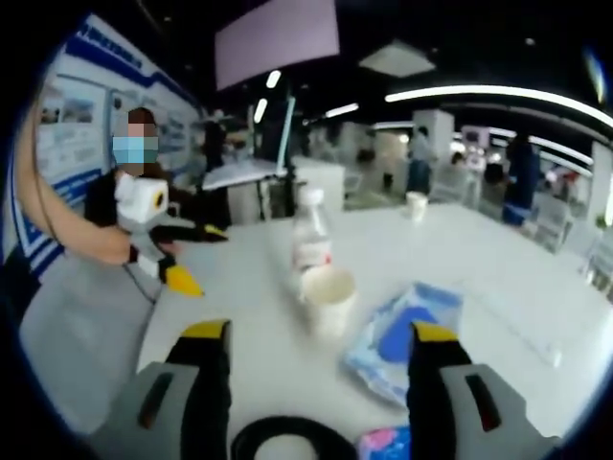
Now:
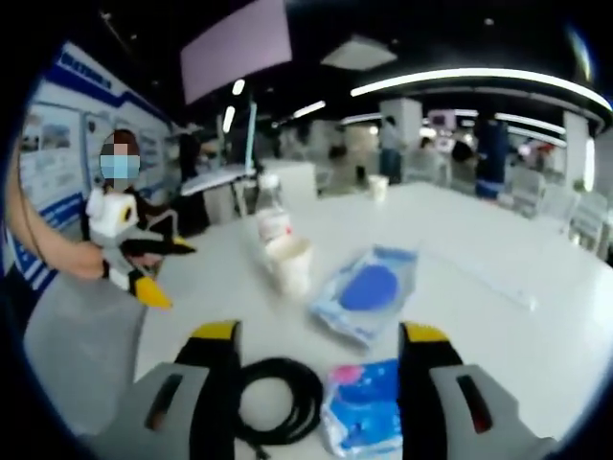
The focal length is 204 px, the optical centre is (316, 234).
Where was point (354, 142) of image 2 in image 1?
[383, 148]
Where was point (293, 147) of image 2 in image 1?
[322, 146]
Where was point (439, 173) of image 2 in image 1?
[467, 192]
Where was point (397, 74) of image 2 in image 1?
[433, 84]
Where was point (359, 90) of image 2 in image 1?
[394, 96]
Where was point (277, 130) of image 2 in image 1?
[307, 128]
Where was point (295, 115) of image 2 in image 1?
[327, 115]
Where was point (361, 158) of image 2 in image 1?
[389, 165]
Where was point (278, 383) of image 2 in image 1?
[303, 442]
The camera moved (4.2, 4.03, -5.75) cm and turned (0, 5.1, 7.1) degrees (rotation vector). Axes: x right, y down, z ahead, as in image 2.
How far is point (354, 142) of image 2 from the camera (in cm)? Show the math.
Match in image 1: (383, 148)
Lens distortion: too large to triangulate
Depth by eye ≈ 477.8 cm
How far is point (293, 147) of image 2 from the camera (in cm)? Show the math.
Match in image 1: (322, 146)
Lens distortion: too large to triangulate
Depth by eye ≈ 462.4 cm
